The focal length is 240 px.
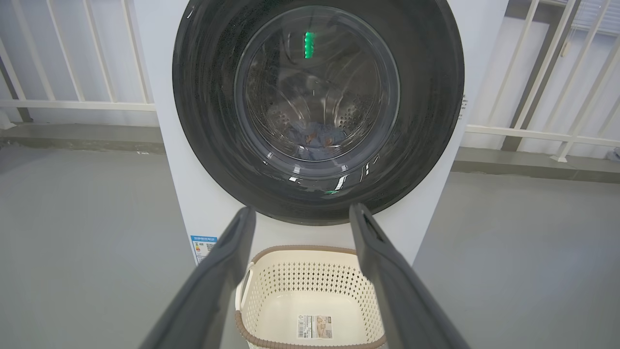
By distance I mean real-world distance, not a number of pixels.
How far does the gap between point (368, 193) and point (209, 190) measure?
32.8 centimetres

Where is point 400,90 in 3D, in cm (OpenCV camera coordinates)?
(15.5, -13.4, 39.4)

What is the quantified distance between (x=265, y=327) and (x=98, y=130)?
123.8cm

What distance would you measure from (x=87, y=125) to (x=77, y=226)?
725mm

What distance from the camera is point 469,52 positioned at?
0.379m

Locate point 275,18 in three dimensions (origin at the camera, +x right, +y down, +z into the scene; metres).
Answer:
(-0.051, -0.235, 0.360)

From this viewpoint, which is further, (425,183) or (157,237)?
(157,237)

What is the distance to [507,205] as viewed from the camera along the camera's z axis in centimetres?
100.2

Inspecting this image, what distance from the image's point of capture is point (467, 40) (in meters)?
0.370

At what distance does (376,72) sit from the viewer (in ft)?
1.337

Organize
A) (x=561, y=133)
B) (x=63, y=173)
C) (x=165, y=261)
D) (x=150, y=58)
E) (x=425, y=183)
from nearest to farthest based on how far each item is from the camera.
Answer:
(x=150, y=58), (x=425, y=183), (x=165, y=261), (x=63, y=173), (x=561, y=133)

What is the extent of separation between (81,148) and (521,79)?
7.306 feet

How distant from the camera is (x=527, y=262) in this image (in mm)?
702

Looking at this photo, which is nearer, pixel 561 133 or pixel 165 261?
pixel 165 261

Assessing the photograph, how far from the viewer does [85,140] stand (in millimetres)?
1035

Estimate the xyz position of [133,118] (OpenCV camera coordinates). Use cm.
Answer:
(-86.8, -25.8, 114.6)

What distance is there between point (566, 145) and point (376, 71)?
62.75 inches

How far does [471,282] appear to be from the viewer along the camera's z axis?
63.2cm

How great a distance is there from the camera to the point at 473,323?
526 mm

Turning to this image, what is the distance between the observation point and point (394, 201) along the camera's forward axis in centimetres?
46.2

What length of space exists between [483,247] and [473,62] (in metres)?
0.644

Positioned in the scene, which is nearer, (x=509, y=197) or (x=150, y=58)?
(x=150, y=58)

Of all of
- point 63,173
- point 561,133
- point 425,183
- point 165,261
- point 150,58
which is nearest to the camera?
point 150,58
